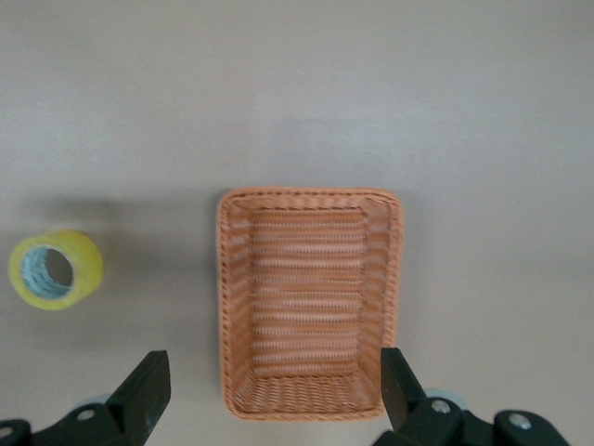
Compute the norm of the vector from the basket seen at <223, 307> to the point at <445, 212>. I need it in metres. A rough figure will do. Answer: 0.35 meters
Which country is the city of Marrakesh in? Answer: Marrakesh is in Morocco.
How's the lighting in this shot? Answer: Dim and soft, with blurry shadows
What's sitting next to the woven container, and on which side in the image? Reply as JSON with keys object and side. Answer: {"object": "roll of yellow tape", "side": "left"}
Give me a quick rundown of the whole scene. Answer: An empty orange-brown woven basket sits near the middle of a plain, light grey surface, with a roll of yellow tape to its left. Two black gripper fingers reach in from the bottom corners, and the right one overlaps the basket's lower right edge.
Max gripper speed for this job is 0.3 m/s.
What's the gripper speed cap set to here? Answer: The gripper speed is capped at 0.3 m/s.
